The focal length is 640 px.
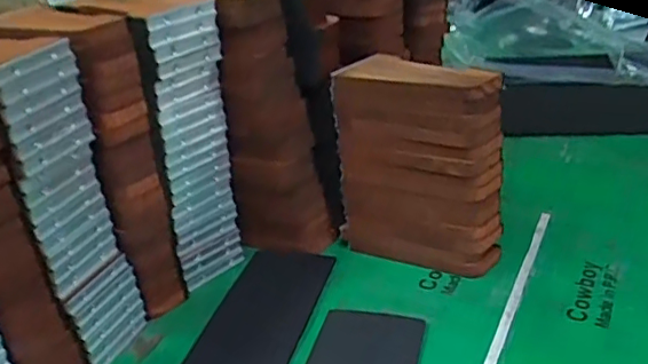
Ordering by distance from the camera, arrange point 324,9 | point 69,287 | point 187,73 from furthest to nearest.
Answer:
point 324,9, point 187,73, point 69,287

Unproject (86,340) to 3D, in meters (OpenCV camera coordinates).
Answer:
(-0.218, 0.145, 0.590)

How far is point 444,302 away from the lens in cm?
65.9

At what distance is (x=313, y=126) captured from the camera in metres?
0.703

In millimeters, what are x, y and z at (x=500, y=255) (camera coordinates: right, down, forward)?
(196, 82, 711)

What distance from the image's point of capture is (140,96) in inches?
23.57

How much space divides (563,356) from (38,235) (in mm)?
468

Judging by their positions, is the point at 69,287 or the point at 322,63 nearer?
the point at 69,287

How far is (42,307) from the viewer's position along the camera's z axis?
554 millimetres

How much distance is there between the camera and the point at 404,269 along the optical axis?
710 millimetres

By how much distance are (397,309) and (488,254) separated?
0.126 metres

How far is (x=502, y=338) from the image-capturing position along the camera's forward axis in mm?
598

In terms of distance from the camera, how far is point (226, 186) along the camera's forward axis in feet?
2.328

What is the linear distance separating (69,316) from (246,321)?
168mm

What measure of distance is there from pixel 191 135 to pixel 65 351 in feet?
0.772

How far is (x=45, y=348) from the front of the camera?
1.845 ft

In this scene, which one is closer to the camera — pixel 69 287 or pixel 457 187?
pixel 69 287

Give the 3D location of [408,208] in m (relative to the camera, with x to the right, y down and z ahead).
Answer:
(0.090, 0.029, 0.687)

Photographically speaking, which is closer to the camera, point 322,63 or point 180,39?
point 180,39

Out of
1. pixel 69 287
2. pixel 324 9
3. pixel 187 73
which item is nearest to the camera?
pixel 69 287

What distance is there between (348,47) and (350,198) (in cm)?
18.2

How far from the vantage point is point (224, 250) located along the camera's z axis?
725 millimetres

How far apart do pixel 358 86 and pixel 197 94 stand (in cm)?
16.2
